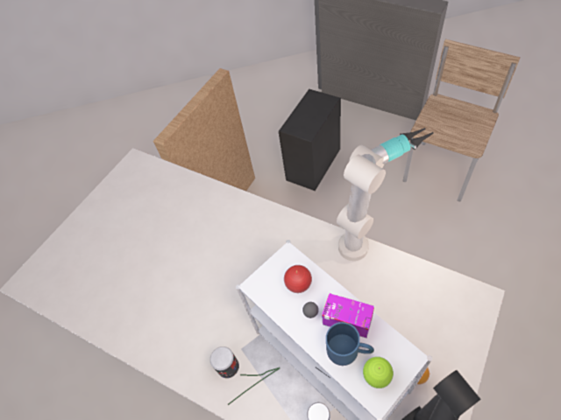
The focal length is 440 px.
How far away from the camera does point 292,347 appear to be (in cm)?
128.6

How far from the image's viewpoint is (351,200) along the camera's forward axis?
4.633ft

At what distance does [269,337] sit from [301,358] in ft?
0.817

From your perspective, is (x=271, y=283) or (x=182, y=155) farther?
(x=182, y=155)

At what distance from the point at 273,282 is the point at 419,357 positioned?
0.427 meters

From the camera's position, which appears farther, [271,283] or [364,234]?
[364,234]

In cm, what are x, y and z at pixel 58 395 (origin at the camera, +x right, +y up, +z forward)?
(-118.0, -98.9, 241.1)

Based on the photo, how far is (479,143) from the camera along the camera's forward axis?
2498 mm

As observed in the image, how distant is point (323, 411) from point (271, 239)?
2.267 feet

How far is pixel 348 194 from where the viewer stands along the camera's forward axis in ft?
9.687

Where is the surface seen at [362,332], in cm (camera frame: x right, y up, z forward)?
(20.3, -30.2, 107.0)

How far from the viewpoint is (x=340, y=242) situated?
1.651m

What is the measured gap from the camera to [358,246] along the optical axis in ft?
5.249

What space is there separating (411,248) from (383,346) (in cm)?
168.4

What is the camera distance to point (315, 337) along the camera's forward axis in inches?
43.88

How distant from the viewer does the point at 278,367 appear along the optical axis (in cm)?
144.4

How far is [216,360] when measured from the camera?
4.519 feet

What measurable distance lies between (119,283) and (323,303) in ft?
2.943

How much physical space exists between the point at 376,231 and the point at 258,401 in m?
1.600

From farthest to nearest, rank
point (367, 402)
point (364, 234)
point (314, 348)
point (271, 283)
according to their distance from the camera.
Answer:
point (364, 234) > point (271, 283) > point (314, 348) > point (367, 402)

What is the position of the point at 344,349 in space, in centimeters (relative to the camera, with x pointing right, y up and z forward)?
(16.1, -34.9, 108.4)

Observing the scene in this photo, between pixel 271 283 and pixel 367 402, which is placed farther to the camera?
pixel 271 283

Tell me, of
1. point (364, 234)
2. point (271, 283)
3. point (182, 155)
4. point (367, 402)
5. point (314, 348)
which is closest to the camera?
point (367, 402)
